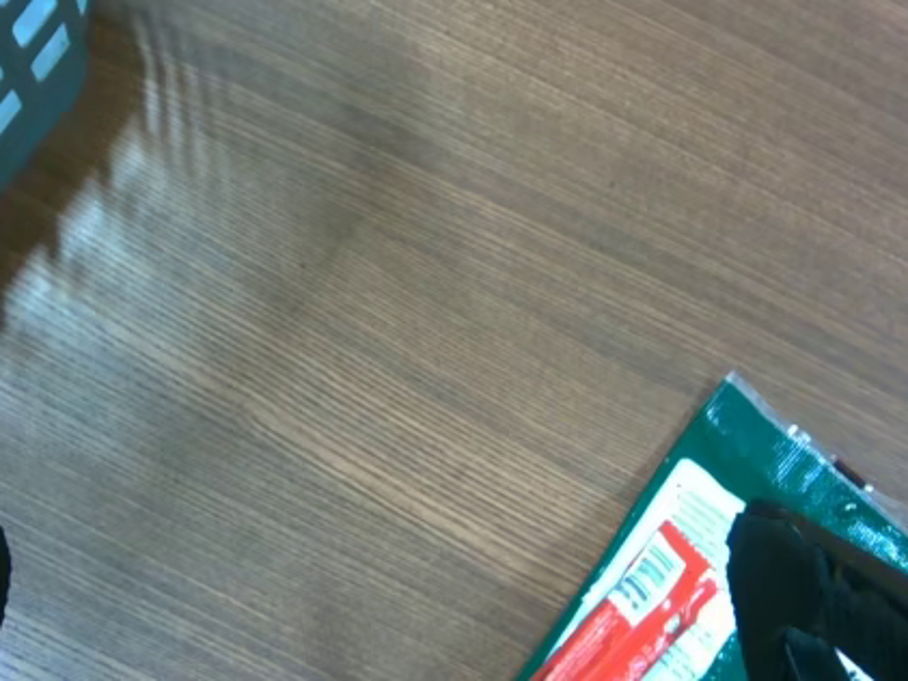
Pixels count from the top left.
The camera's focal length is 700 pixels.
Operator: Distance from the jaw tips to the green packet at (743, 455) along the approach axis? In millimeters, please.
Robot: approximately 162 mm
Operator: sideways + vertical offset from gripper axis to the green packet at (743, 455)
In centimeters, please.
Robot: 15.6 cm right; 11.6 cm down
